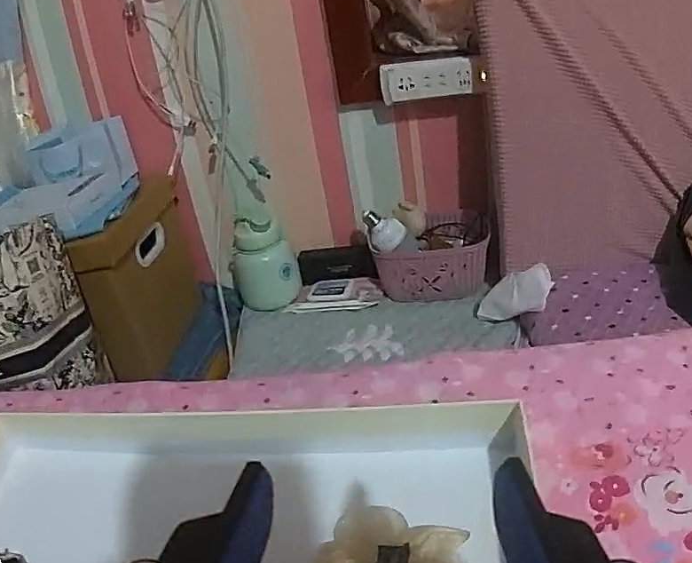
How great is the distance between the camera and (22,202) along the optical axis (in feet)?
2.632

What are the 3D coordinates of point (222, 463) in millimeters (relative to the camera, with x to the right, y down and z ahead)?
(-69, 99, 284)

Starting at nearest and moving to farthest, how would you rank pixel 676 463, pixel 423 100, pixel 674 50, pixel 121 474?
pixel 676 463 < pixel 121 474 < pixel 674 50 < pixel 423 100

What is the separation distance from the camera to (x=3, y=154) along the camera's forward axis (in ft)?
2.884

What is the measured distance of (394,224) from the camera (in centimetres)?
88.9

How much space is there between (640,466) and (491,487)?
7.7 cm

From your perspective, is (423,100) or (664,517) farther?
(423,100)

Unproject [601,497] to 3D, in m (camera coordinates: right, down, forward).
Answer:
(0.119, 0.100, 0.221)

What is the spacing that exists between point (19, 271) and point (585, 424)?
0.628 m

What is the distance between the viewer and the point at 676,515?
0.200 m

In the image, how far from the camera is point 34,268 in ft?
1.991

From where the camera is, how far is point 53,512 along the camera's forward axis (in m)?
0.270

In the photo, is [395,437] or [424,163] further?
[424,163]

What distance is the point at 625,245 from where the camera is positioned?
0.794 metres

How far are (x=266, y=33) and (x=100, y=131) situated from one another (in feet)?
1.058

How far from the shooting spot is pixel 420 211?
0.934m

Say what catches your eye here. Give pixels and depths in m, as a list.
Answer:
- green bottle (264, 273): 0.928 m
- cardboard box (134, 277): 0.795 m
- pink basket (431, 268): 0.869 m
- tray (245, 424): 0.277 m

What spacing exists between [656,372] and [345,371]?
191 millimetres
